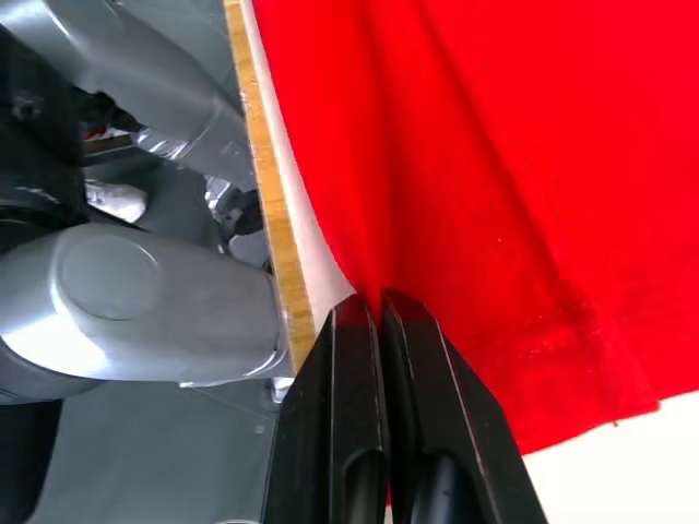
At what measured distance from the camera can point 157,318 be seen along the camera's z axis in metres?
0.256

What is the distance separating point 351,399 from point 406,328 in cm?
1.8

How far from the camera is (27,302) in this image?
0.221 m

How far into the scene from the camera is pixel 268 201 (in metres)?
0.108

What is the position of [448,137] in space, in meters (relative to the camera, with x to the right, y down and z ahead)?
(0.028, -0.035, 0.123)

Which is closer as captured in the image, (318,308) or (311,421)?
(311,421)

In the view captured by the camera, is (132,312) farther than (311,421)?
Yes

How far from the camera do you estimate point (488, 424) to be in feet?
0.198

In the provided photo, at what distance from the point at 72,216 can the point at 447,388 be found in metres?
0.293

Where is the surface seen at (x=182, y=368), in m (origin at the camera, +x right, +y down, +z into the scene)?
(-0.109, 0.072, 0.277)

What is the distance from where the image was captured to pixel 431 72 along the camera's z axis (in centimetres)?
13.5

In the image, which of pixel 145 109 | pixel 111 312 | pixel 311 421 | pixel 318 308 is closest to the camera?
pixel 311 421

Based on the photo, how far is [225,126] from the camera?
1.521 feet

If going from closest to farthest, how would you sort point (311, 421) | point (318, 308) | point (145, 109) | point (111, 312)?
point (311, 421)
point (318, 308)
point (111, 312)
point (145, 109)

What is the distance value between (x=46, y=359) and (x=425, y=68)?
23.8 centimetres

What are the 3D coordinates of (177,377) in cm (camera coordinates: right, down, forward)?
(-11.5, 7.9, 28.2)

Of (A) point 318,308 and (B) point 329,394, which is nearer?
(B) point 329,394

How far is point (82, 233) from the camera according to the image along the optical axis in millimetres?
243

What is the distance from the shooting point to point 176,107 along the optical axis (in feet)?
1.324

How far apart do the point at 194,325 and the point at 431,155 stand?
0.691ft

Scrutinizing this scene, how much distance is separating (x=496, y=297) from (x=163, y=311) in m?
0.219

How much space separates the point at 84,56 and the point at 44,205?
130 millimetres

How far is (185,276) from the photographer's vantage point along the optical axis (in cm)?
28.2
